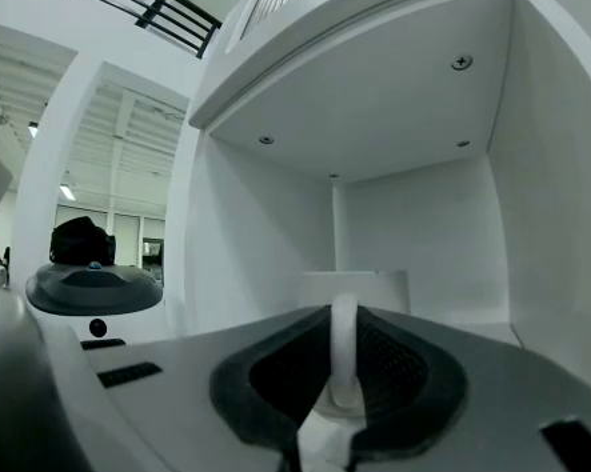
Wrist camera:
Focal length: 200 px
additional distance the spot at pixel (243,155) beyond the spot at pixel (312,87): 3.6 in
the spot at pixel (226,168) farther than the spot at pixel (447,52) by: 5.2 in
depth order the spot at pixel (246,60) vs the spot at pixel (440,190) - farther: The spot at pixel (440,190)
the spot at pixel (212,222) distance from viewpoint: 7.6 in
